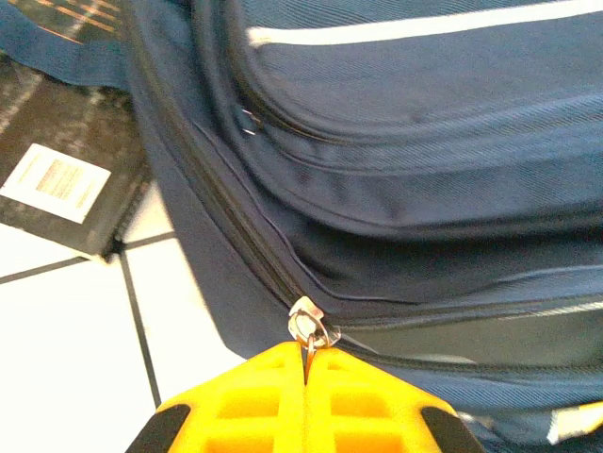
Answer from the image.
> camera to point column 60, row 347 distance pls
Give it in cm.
16.7 centimetres
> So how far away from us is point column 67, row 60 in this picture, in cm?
19.5 centimetres
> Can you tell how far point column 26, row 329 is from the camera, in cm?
16.7 centimetres
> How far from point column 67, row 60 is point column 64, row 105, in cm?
2.6 centimetres
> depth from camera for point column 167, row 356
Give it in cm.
17.4 centimetres
